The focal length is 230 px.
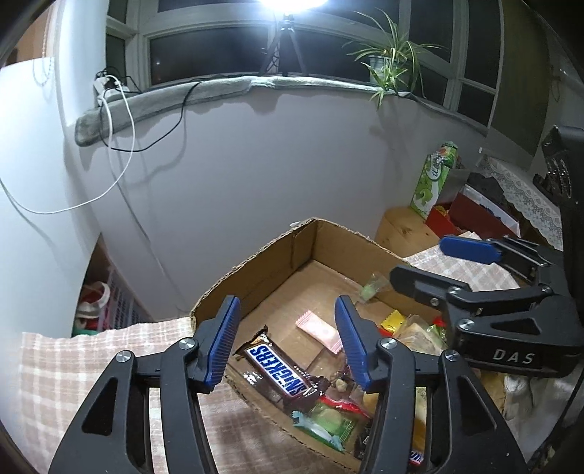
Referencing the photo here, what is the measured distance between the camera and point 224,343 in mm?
83

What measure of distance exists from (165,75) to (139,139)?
809mm

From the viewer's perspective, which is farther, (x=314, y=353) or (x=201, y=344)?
(x=314, y=353)

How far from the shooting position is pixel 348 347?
0.082m

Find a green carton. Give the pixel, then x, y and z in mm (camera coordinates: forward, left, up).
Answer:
[433,179], at (680, -534, 234)

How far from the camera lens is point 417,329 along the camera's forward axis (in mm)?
151

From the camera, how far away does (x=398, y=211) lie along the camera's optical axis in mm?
800

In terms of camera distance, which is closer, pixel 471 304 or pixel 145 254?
pixel 471 304

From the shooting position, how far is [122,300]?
56.4 centimetres

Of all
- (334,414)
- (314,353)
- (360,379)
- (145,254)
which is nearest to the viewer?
(360,379)

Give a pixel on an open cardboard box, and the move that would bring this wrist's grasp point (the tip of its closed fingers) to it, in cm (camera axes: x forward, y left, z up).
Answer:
(292, 252), offset (9.5, -0.5, 2.5)

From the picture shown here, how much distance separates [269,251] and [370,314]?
12.3 cm

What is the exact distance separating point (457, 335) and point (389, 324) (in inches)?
6.07

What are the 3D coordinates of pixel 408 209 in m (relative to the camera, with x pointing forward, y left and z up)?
(0.809, -0.485, 0.133)

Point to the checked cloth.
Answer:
[91, 365]

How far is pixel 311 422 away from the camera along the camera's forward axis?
0.398 feet

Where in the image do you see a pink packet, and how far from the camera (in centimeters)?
[319, 331], 19.4 centimeters

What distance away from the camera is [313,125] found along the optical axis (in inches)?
19.41

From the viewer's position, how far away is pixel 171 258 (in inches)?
24.17

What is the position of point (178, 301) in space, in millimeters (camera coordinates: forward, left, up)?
(752, 412, -222)

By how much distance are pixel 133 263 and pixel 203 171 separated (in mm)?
375
